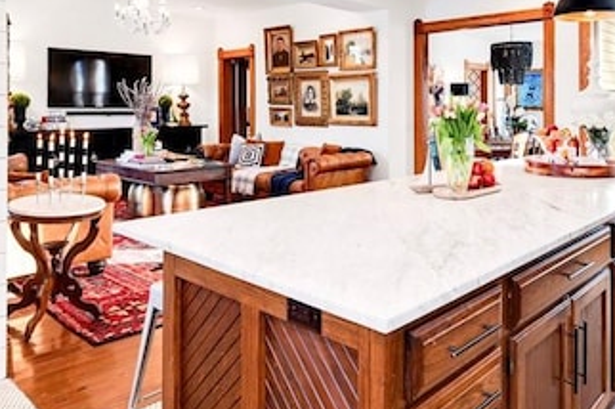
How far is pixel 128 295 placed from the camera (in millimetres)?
4093

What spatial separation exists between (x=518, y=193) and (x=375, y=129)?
188 inches

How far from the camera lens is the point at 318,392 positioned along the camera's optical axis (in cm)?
137

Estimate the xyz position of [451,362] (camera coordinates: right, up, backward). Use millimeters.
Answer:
(343, -363, -1330)

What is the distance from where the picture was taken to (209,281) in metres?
1.67

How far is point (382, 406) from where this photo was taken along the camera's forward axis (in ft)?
3.93

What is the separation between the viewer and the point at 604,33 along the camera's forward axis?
16.8 feet

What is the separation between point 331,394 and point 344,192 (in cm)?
139

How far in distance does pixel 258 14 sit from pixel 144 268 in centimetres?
550

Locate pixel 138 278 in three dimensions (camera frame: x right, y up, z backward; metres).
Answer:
(-1.20, -0.51, -4.43)

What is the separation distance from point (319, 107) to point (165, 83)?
9.50 ft

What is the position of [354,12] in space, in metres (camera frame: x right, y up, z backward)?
(0.61, 2.51, -6.99)

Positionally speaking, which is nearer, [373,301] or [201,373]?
[373,301]

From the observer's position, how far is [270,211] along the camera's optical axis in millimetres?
2156

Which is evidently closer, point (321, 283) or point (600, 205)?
point (321, 283)

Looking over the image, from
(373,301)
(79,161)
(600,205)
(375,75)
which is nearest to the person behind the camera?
(373,301)

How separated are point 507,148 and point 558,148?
516 centimetres

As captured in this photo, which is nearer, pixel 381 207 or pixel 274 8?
pixel 381 207

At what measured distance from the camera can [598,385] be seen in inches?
81.5

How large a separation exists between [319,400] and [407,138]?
19.8 ft

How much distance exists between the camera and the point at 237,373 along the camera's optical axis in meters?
1.62

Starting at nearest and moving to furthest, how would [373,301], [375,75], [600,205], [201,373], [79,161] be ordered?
[373,301], [201,373], [600,205], [375,75], [79,161]

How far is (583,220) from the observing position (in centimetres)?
184
